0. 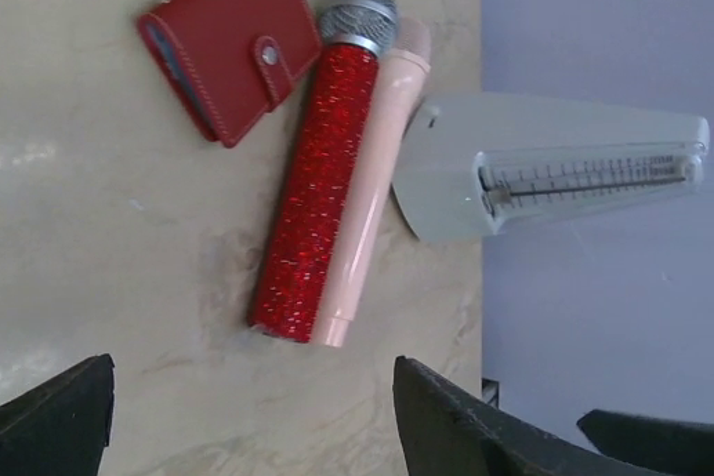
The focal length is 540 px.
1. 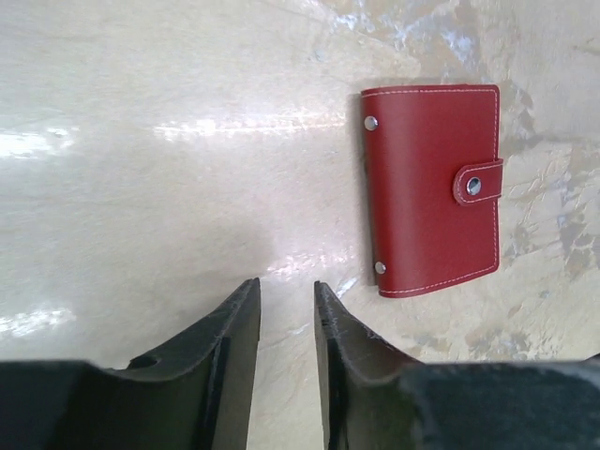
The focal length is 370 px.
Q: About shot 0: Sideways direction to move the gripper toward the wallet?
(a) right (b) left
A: b
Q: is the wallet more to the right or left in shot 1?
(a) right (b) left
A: a
